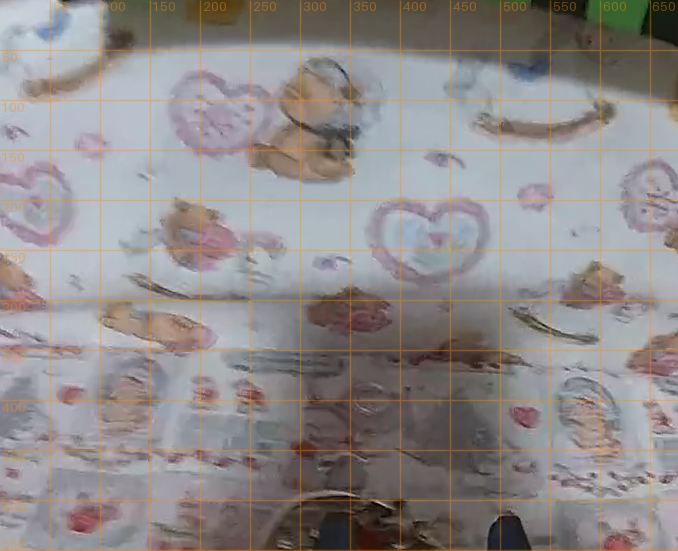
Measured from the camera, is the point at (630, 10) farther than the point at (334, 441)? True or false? False
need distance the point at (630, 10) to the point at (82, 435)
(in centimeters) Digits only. 20.9
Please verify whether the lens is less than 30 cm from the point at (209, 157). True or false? True
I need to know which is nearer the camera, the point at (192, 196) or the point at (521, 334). point at (192, 196)
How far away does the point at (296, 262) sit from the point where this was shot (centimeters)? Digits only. 17.4
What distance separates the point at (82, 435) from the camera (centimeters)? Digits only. 17.7
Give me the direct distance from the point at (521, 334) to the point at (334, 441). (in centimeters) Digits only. 8.0
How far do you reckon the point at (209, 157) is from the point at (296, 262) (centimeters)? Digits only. 4.4
